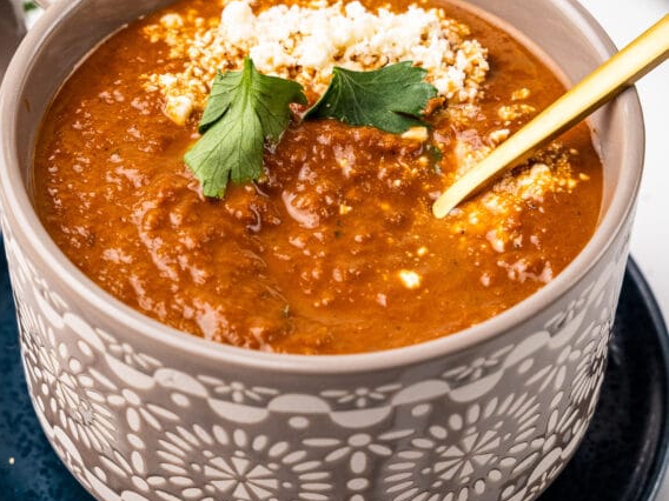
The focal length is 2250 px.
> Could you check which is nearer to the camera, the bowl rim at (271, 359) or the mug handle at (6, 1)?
The bowl rim
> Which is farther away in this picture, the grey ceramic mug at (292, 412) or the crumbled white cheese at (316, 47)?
The crumbled white cheese
